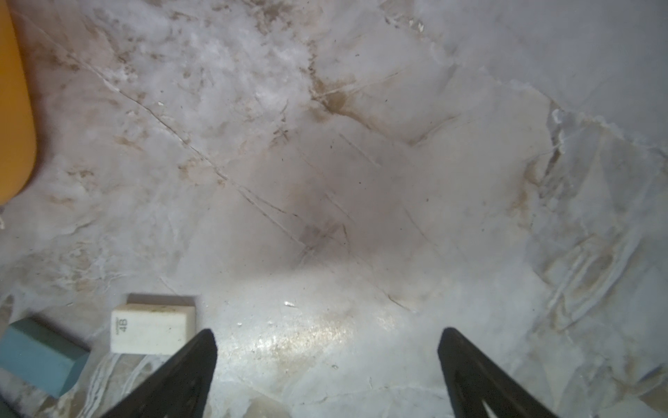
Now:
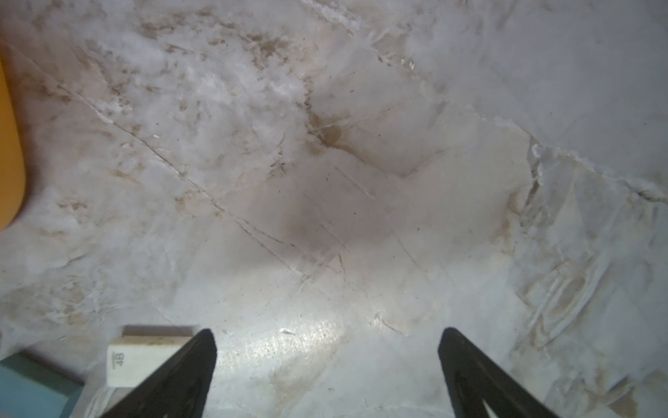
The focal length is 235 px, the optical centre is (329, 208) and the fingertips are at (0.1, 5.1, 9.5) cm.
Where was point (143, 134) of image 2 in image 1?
[148, 102]
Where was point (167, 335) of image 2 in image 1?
[170, 304]
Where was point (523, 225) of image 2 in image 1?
[542, 197]
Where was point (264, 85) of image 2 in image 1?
[267, 51]
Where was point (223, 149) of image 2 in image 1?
[226, 117]
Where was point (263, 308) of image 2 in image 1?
[266, 280]
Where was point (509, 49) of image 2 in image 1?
[526, 8]
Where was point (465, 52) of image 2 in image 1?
[478, 11]
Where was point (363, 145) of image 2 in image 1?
[369, 111]
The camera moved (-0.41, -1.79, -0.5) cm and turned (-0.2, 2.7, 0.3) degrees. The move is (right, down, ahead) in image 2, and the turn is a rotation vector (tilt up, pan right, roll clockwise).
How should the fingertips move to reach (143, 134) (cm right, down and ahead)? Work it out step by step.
Match in image 1: (148, 102)
Lens distortion: small
Without the rotation = (148, 102) rotated by (0.2, -2.7, -0.3) degrees = (129, 98)
Shift in y = 98 − 134 = -36 px
Pixels from centre = 98 − 208 = -110 px
Depth = (focal length × move down − pixels from centre × move ahead) ÷ shift = (235 × (-1.79) − (-110) × (-0.5)) ÷ (-36) = (-420.65 − 55) ÷ (-36) = -475.65 ÷ (-36) = 13.2 cm
Right of the camera ≈ -10.4 cm
Down from the camera ≈ -3.8 cm
Offset = (right, down, depth) − fingertips = (-10.4, -3.8, 13.2) − (0.1, 5.1, 9.5) = (-10.5, -8.9, 3.7) cm
If I closed now, would that point be between the fingertips? no
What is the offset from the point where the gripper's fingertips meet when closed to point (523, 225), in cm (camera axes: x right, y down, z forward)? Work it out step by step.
Match in image 1: (542, 197)
Lens distortion: small
Without the rotation = (542, 197) rotated by (0.2, -2.7, -0.3) degrees = (523, 196)
Shift in y = 196 − 225 = -29 px
Pixels from centre = 196 − 208 = -12 px
Depth = (focal length × move down − pixels from centre × move ahead) ÷ shift = (235 × (-1.79) − (-12) × (-0.5)) ÷ (-29) = (-420.65 − 6) ÷ (-29) = -426.65 ÷ (-29) = 14.7 cm
Right of the camera = (x − centre x) × depth ÷ focal length = (523 − 329) × 14.7 ÷ 235 = 12.1 cm
Down from the camera = (y − centre y) × depth ÷ focal length = (225 − 208) × 14.7 ÷ 235 = 1.1 cm
Offset = (right, down, depth) − fingertips = (12.1, 1.1, 14.7) − (0.1, 5.1, 9.5) = (12.0, -4.0, 5.2) cm
If I closed now, would that point be between the fingertips? no
